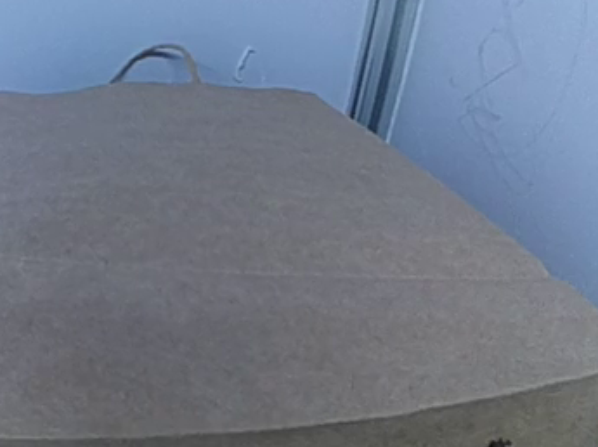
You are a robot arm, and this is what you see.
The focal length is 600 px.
lens-to-matt brown kraft-paper bag located at (188, 285) distance: 15.3cm
depth to the surface at (585, 106): 28.1cm
point-to-point distance the matt brown kraft-paper bag located at (188, 285)–the surface at (472, 262): 9.8cm
which nearer the surface at (96, 427) vs the surface at (512, 356): The surface at (96, 427)
the surface at (288, 156) vs the surface at (472, 262) nearer camera: The surface at (472, 262)
Euclidean the surface at (585, 106)–the surface at (288, 156): 15.7cm
viewer distance to the surface at (357, 385): 13.5cm
